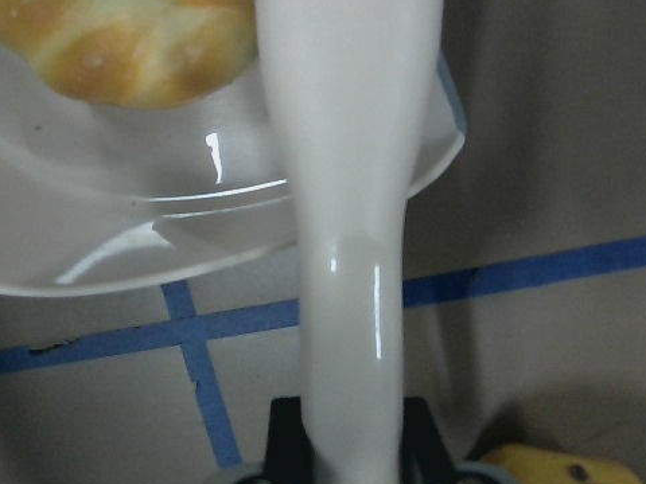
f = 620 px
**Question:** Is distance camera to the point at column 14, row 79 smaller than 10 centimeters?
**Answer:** no

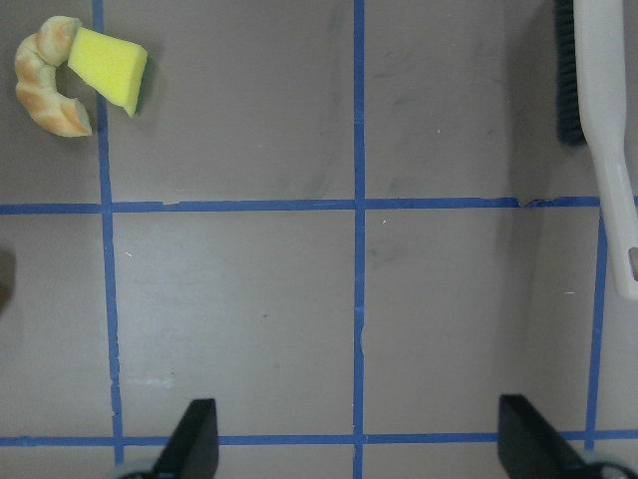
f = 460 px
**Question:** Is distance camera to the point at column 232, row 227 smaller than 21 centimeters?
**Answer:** no

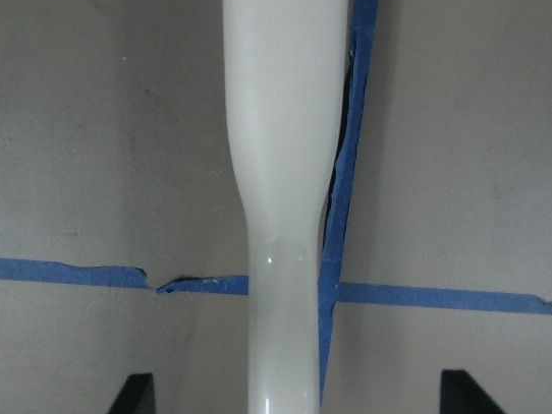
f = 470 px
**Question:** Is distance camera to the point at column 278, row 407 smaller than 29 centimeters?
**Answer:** yes

